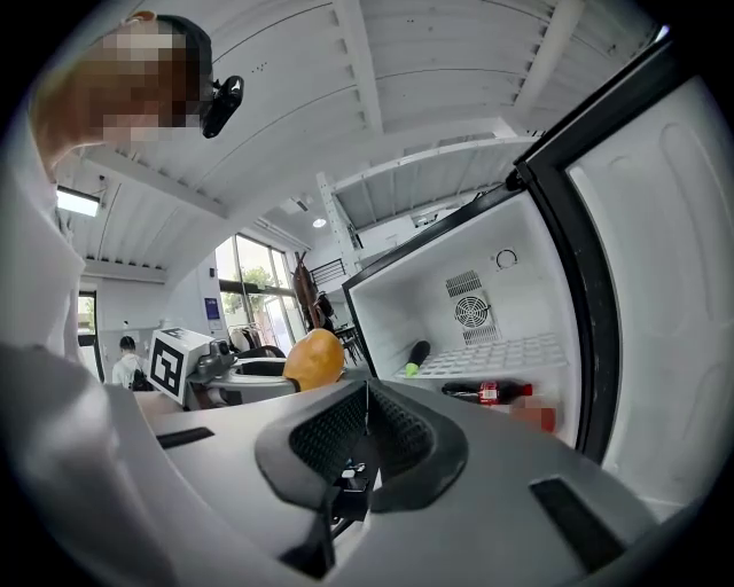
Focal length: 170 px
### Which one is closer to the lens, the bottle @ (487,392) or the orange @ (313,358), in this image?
The orange.

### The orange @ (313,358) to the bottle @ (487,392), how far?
~419 millimeters.

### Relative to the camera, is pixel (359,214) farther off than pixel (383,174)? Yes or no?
Yes.

